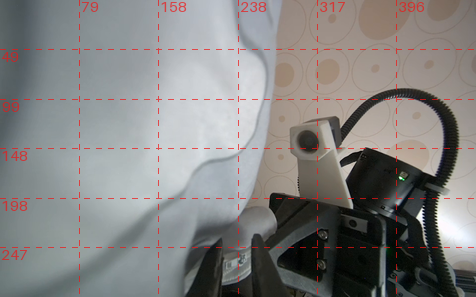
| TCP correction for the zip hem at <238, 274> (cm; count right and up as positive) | 0.1, -3.0 |
